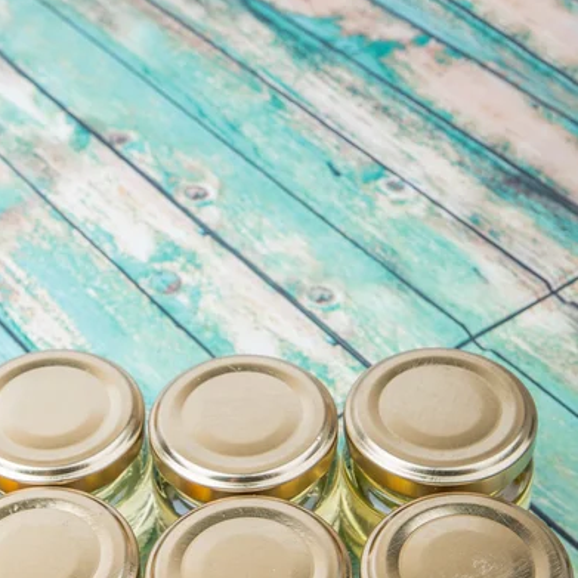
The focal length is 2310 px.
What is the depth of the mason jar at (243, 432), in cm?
53.6
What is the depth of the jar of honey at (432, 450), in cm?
53.4
